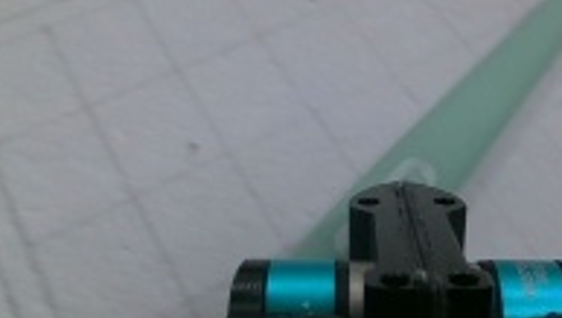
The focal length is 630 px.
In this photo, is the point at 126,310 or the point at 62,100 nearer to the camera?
the point at 126,310

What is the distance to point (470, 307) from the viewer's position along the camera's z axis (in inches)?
2.50

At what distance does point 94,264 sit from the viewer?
116 mm

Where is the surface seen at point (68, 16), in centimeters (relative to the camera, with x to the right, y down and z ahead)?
(-4.7, -3.1, 14.8)

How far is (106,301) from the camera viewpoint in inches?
4.40

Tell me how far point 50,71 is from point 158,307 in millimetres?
59

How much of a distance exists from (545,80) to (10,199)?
11.3 centimetres

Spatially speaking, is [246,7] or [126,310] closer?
[126,310]

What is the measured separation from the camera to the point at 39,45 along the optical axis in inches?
5.64

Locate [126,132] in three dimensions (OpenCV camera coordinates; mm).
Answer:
(-30, -5, 131)

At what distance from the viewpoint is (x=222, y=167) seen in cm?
12.6

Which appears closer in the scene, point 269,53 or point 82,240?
point 82,240

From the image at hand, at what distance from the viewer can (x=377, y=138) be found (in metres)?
0.129

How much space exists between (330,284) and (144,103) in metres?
0.077

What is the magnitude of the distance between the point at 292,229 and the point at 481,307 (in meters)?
0.058

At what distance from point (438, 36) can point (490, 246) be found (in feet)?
0.173

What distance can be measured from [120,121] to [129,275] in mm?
34

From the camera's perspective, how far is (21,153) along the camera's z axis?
0.422ft

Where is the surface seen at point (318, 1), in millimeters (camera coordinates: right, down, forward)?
(9, -36, 150)

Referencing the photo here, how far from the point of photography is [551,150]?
127mm

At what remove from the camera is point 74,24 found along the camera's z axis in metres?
0.146
